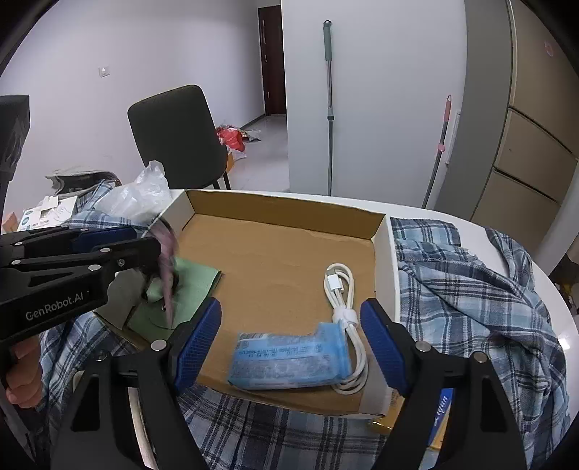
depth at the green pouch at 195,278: 201 mm.
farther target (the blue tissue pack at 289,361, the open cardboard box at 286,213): The open cardboard box.
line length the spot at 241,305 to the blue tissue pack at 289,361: 84 mm.
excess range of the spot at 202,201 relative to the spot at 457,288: 88 mm.
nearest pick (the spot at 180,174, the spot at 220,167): The spot at 180,174.
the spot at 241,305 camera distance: 189 mm.
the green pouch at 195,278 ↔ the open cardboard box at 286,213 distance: 116 mm.
